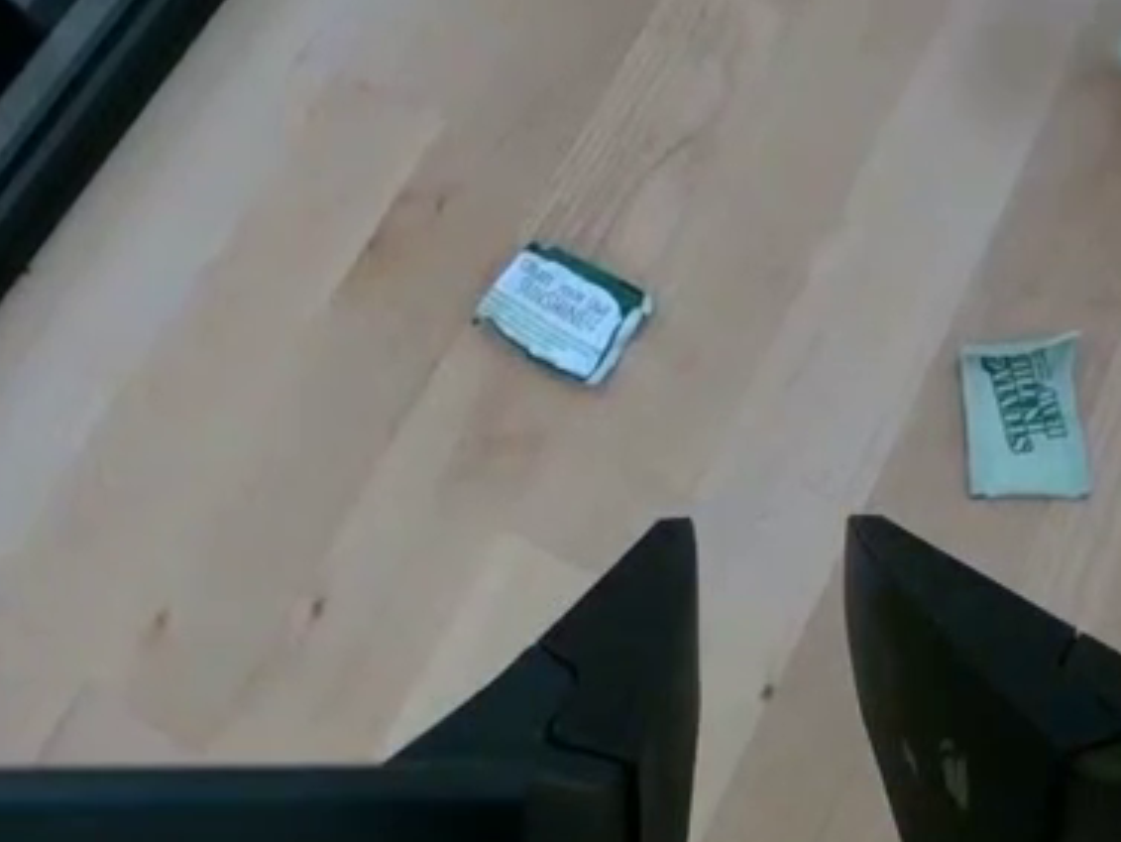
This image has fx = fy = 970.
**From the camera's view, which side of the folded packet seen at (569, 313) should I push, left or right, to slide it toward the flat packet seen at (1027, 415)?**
left

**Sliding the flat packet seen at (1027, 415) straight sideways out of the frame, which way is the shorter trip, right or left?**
right

